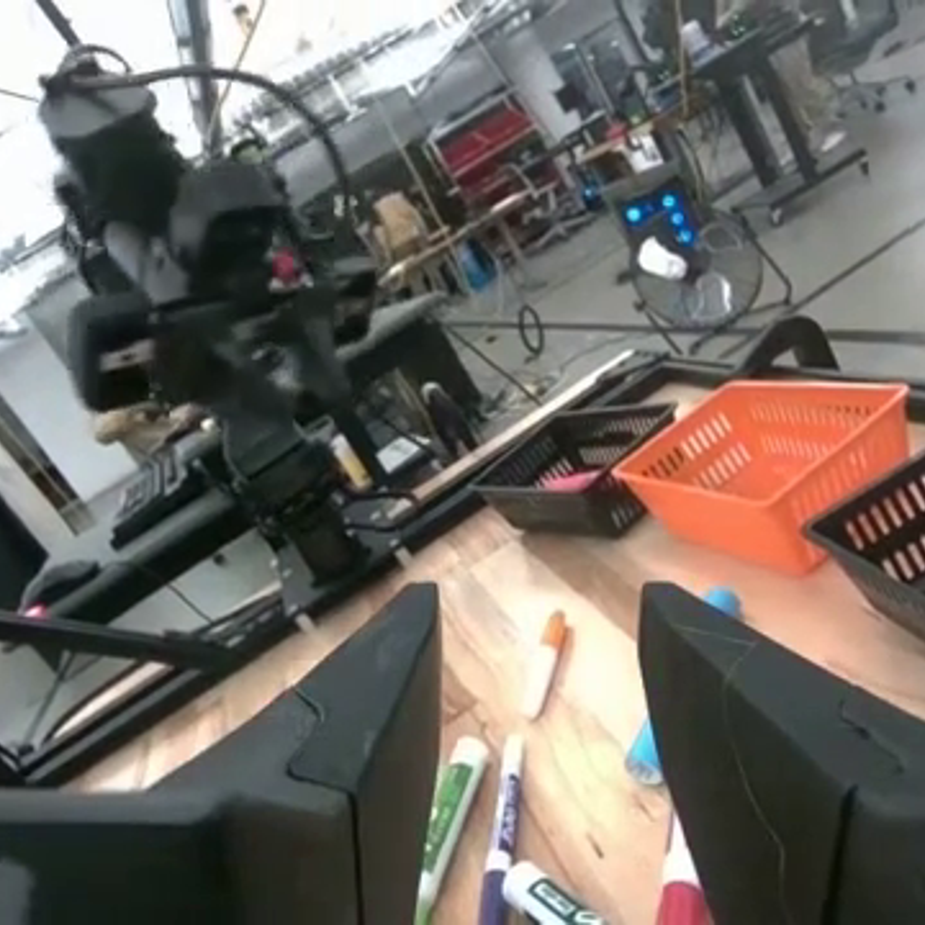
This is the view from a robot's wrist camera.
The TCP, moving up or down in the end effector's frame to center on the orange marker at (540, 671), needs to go 23 cm down.
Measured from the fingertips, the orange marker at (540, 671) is 39 cm away.
